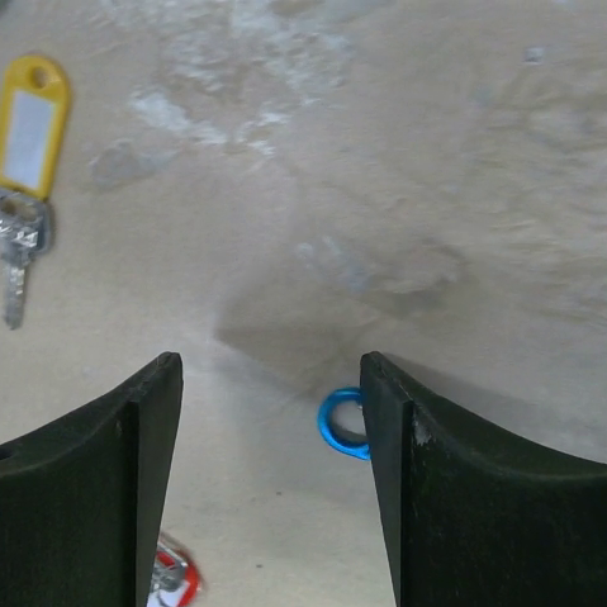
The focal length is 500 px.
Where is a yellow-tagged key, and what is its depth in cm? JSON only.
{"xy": [36, 95], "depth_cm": 15.9}
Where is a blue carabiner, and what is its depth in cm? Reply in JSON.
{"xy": [355, 449], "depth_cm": 16.0}
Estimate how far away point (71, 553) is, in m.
0.069
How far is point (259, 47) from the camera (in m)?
0.137
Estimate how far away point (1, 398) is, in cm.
20.2
